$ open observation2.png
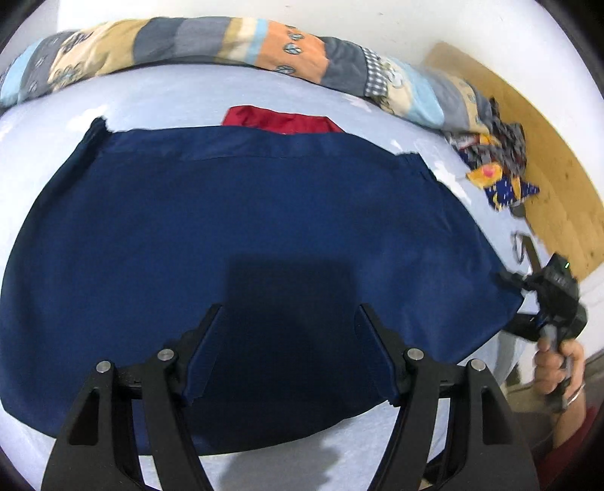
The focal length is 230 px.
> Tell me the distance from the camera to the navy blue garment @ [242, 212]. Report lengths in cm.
20.1
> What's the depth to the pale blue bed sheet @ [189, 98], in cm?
30.0
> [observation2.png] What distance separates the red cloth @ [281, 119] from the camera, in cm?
28.4
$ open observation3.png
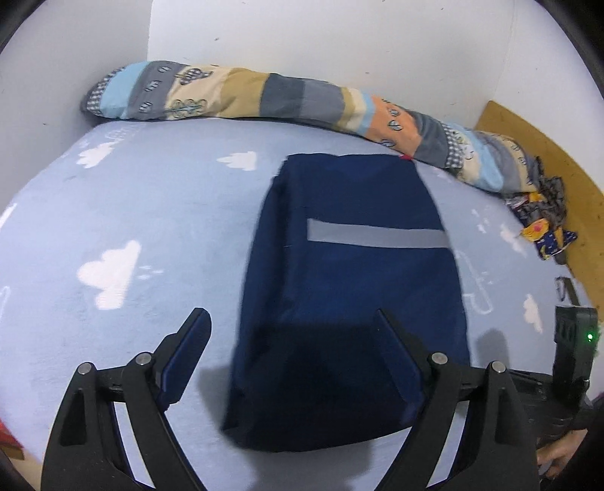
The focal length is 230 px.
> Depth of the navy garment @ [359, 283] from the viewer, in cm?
19.0
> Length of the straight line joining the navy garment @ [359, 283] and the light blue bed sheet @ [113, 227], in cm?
30.2
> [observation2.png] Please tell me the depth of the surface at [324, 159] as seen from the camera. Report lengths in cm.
25.2
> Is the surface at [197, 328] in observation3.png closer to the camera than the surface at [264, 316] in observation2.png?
Yes.
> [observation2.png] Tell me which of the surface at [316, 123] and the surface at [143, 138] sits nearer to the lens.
surface at [143, 138]
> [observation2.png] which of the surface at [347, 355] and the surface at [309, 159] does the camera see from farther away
surface at [309, 159]
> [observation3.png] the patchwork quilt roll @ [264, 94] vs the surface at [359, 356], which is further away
patchwork quilt roll @ [264, 94]
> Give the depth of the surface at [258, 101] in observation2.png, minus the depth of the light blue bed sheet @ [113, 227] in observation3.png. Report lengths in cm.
10.3
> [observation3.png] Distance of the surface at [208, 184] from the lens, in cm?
33.0
